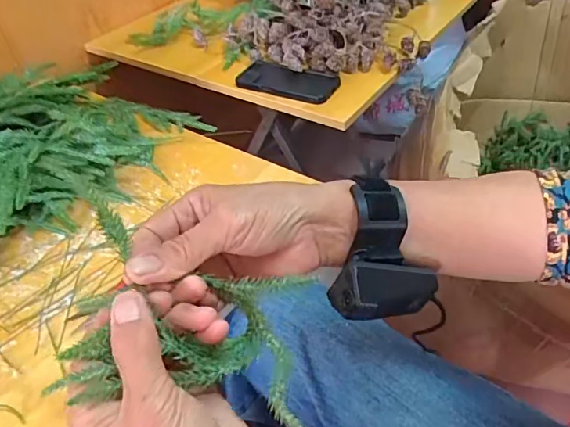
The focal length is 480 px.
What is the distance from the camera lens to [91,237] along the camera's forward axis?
0.570 metres

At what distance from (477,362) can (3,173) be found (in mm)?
694

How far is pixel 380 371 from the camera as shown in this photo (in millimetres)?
431

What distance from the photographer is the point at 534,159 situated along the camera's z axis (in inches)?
44.91

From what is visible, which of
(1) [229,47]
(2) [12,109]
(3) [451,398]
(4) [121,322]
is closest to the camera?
(4) [121,322]

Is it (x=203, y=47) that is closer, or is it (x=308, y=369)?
(x=308, y=369)

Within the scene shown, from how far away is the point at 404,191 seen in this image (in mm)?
320

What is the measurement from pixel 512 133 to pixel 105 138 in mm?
1026

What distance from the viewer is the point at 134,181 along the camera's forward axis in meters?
0.639

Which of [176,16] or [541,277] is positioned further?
[176,16]

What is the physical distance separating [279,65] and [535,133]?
2.489 feet

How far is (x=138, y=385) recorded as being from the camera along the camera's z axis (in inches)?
9.37

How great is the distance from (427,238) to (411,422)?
19.5 centimetres

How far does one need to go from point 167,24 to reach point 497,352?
80.7 cm

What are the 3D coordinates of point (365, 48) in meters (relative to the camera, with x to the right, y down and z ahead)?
(0.136, -0.279, 0.798)

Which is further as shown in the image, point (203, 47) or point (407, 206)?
point (203, 47)

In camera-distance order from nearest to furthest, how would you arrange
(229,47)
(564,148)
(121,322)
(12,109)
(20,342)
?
(121,322) < (20,342) < (12,109) < (229,47) < (564,148)

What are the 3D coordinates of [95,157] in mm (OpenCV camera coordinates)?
(-230, -68, 601)

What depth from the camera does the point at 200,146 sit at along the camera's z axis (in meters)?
0.678

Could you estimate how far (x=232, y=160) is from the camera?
2.161 feet

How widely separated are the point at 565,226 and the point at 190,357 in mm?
260

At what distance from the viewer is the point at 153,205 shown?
0.600 m

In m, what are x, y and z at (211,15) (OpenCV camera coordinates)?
(-0.140, -0.379, 0.926)
